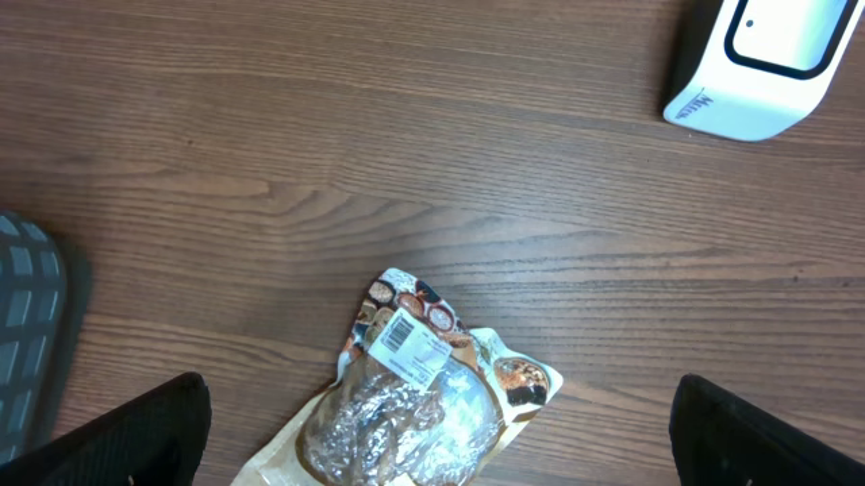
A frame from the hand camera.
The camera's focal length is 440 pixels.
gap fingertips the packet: 22.4 cm
